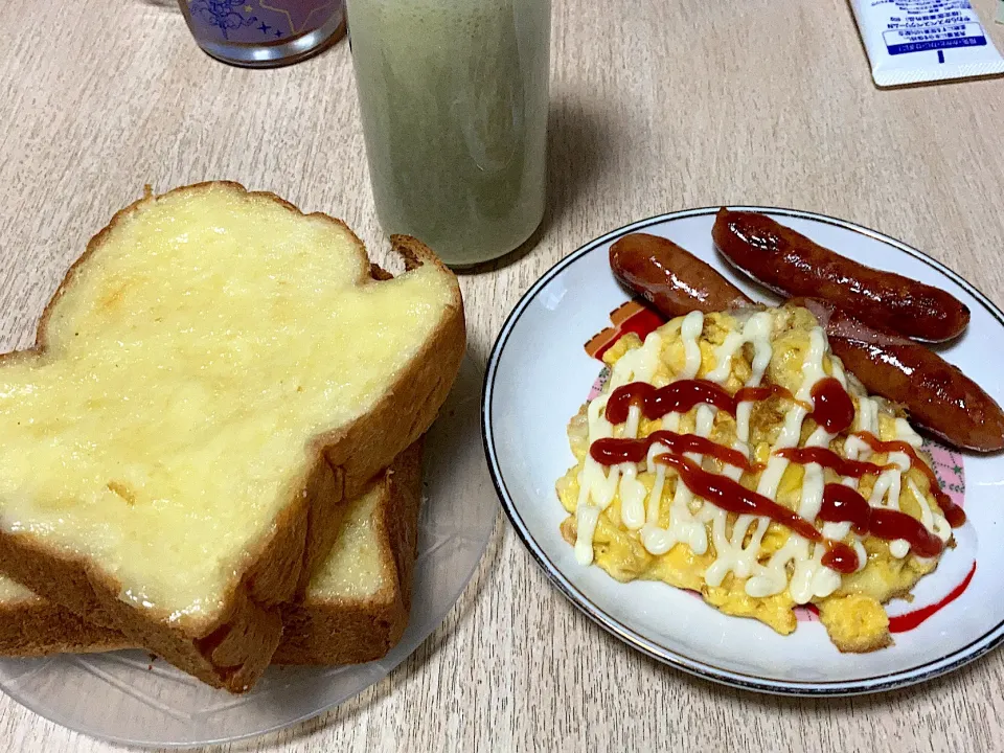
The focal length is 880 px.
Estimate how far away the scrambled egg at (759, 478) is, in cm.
26.8
